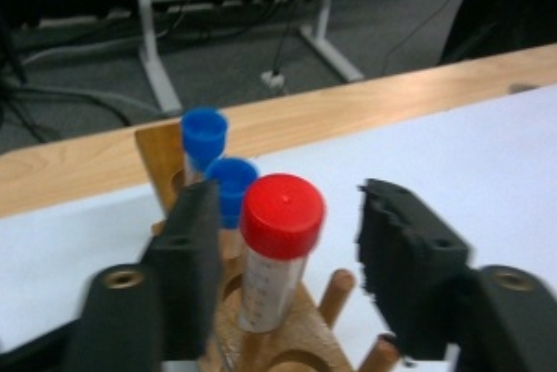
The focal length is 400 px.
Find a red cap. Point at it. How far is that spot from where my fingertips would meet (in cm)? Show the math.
Where the fingertips would meet: at (291, 222), depth ≈ 11.2 cm
Red cap: at (283, 209), depth ≈ 8.7 cm
Forward = object depth - fingertip depth = 8.7 - 11.2 = -2.5 cm
Right of the fingertips ≈ -0.4 cm
Down from the fingertips ≈ -0.4 cm
Total distance = √(forward² + right² + down²) = √((-2.5)² + (-0.4)² + (-0.4)²) = 2.6 cm
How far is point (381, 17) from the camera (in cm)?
205.1
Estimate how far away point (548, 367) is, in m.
0.05
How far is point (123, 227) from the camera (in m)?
0.26
